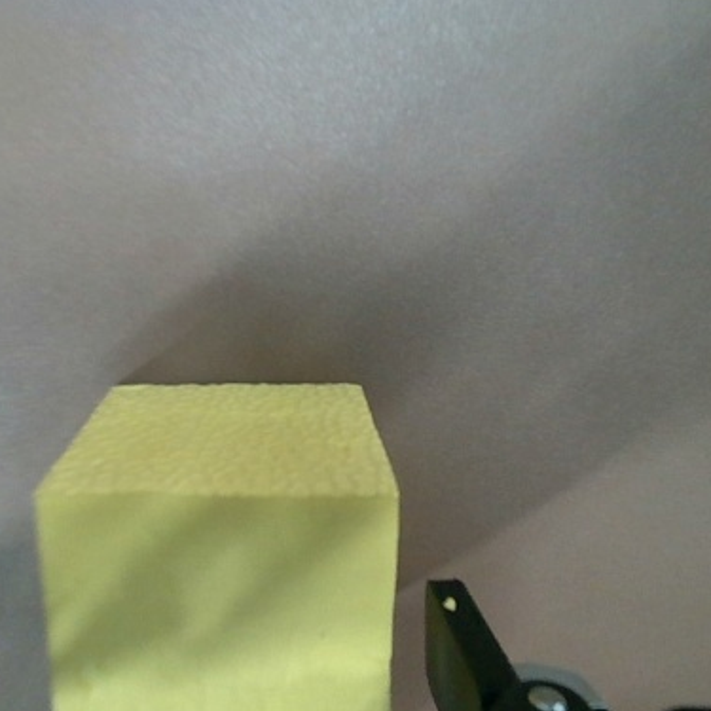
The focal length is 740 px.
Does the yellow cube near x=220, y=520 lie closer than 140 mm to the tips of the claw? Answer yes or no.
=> yes
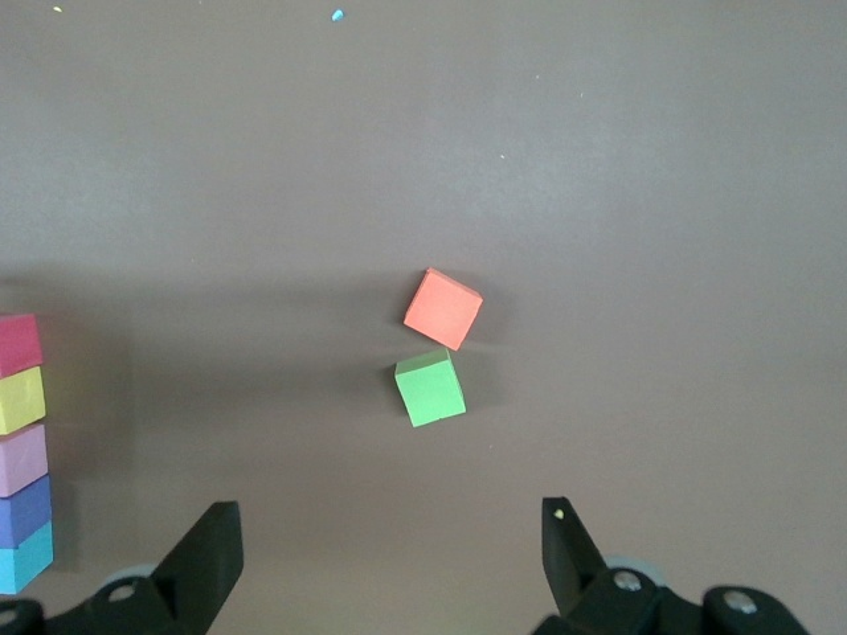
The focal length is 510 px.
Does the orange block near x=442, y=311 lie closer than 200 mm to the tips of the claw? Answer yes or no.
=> no
